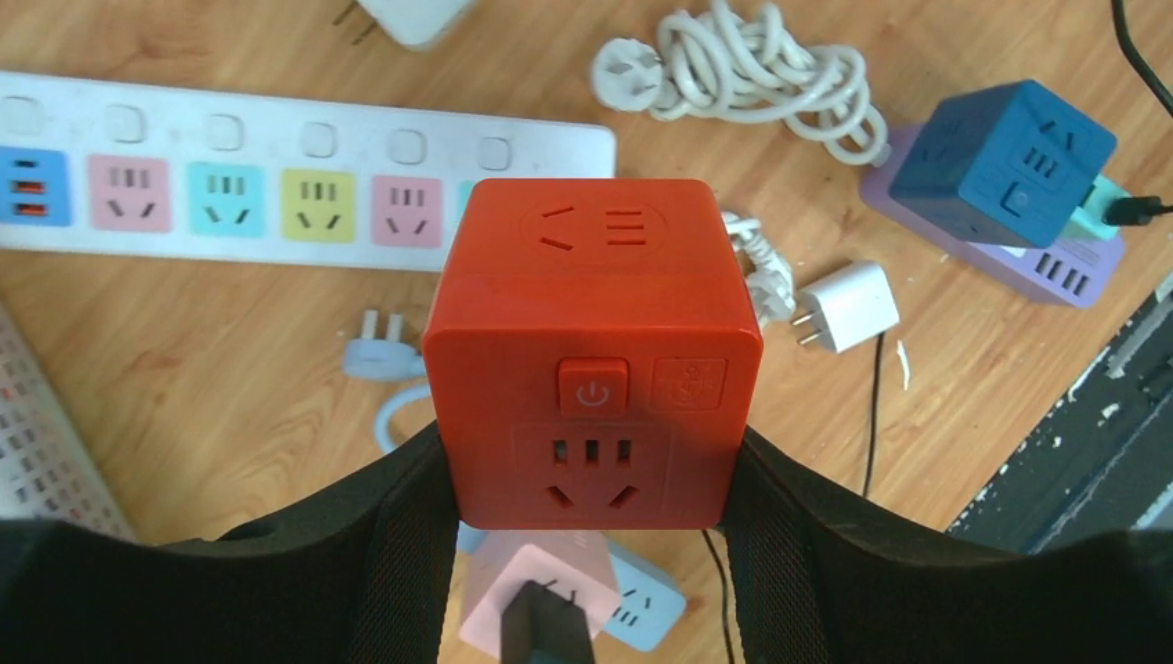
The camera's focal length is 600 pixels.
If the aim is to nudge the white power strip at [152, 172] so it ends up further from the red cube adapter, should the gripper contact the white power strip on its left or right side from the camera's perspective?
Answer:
Right
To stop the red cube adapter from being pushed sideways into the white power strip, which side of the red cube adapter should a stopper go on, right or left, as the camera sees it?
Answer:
Left
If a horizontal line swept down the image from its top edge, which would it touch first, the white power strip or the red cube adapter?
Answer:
The white power strip
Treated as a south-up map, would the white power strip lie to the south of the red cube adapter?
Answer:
Yes
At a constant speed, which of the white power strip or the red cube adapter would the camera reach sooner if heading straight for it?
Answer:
The red cube adapter
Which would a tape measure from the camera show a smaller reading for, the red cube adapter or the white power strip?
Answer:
The red cube adapter
